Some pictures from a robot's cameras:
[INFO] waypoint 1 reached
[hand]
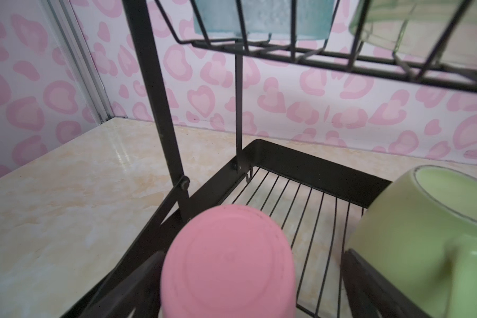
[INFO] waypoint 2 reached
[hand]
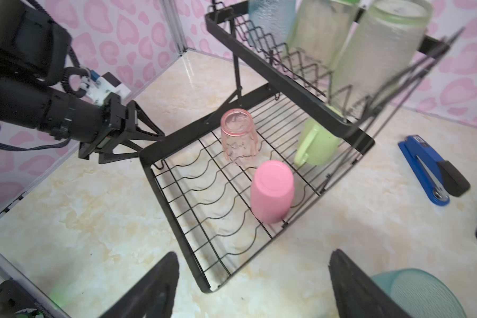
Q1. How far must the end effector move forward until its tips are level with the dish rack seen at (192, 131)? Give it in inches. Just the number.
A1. 13.3

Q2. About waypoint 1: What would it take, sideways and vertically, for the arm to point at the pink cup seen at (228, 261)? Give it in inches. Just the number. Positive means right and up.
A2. [-0.3, +0.9]

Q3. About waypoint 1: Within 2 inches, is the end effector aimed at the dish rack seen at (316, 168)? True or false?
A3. False

